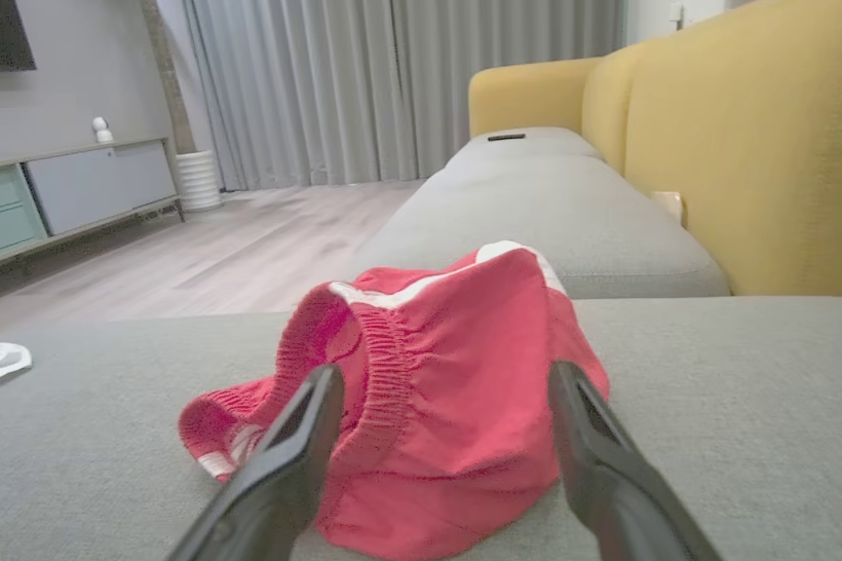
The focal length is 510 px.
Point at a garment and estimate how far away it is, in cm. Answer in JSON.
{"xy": [444, 341], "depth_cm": 23.4}
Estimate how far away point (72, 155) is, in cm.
229.7
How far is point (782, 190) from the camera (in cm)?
59.0
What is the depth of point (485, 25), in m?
3.406
